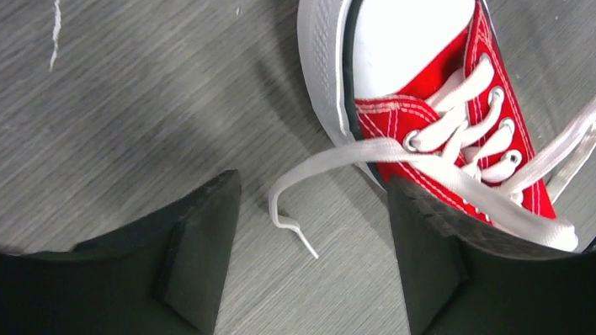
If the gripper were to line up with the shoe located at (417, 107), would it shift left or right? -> Right, no doubt.
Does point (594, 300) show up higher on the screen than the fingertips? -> No.
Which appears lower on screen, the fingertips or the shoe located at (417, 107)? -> The fingertips are lower in the picture.
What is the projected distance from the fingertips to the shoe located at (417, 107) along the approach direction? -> 15 mm.
